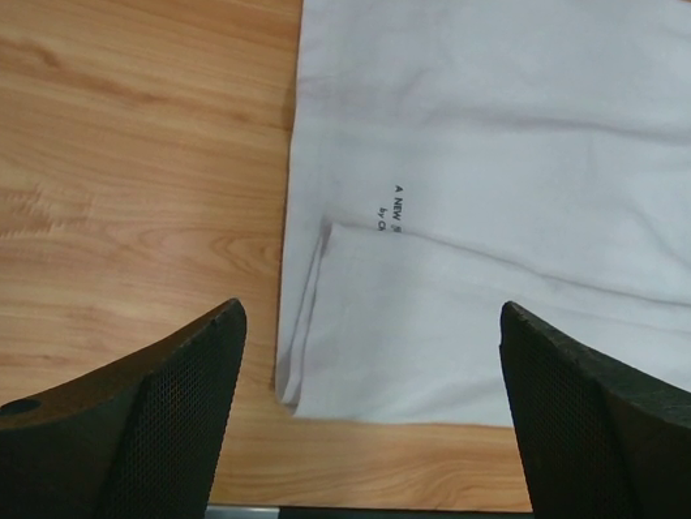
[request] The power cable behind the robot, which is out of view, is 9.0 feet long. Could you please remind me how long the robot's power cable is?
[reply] The power cable is 9.0 feet long.
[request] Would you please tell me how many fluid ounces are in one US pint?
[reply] There are 16 US fluid ounces in one US pint.
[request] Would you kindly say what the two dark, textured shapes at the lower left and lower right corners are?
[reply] The gripper's fingers
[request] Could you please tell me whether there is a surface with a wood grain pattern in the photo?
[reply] Yes, there is.
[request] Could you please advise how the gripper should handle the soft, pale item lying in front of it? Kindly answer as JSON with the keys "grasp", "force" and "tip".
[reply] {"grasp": "pinch a folded edge or corner", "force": "gentle but firm", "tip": "lift slowly so the folds don't slip or bunch up"}
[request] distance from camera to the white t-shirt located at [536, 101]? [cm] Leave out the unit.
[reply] 36.9
